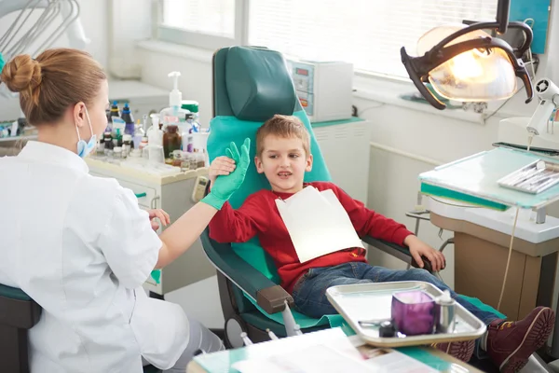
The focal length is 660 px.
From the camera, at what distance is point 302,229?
7.02 feet

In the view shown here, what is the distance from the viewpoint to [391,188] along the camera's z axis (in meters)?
3.10

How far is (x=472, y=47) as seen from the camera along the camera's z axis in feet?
4.45

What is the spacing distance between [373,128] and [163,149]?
1.04 meters

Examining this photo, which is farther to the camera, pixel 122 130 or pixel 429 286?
pixel 122 130

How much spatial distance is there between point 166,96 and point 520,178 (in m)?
2.75

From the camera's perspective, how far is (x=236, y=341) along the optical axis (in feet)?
6.62

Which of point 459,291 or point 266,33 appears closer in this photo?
point 459,291

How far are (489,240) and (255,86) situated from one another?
36.9 inches

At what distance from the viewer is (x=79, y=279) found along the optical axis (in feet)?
4.88

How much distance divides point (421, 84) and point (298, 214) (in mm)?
858

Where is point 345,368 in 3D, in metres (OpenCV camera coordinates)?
(0.11, 0.32, 1.15)

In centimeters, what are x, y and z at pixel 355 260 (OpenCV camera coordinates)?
(25, 24, 217)

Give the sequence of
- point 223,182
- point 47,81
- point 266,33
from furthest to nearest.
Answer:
point 266,33 → point 223,182 → point 47,81

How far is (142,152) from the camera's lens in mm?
2711

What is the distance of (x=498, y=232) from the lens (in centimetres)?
217

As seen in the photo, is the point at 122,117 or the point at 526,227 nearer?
the point at 526,227

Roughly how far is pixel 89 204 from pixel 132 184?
44.1 inches

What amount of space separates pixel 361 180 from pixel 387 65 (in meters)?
0.59

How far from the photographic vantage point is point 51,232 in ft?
4.73

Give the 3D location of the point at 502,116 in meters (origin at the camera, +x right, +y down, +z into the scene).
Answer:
(0.88, -0.28, 2.60)

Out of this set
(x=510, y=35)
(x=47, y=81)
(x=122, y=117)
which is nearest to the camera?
(x=47, y=81)

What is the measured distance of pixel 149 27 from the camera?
460cm
